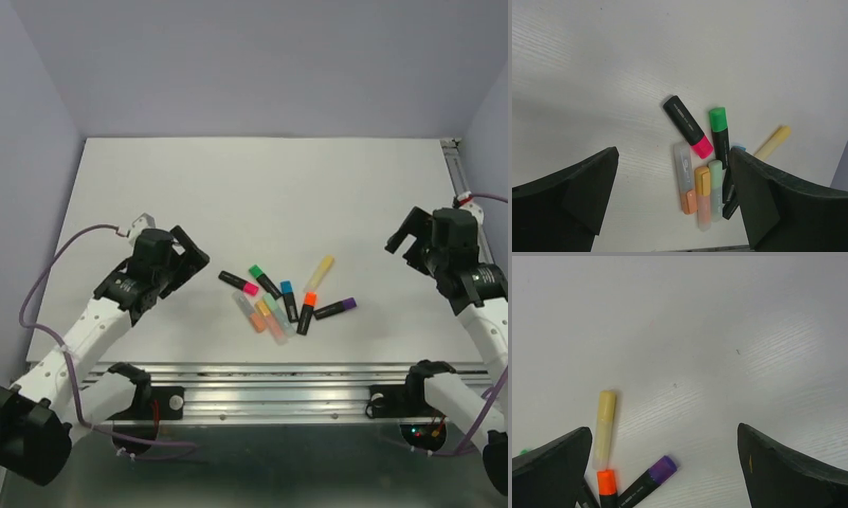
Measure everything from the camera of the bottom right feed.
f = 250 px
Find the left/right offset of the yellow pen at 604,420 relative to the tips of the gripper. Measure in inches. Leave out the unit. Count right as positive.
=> -3.5
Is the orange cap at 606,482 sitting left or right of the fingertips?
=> left
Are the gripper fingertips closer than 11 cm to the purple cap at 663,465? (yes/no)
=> no
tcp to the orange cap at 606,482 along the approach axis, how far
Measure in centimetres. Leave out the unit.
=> 6.1
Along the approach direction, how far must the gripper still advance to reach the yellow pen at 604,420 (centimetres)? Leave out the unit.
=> 12.7
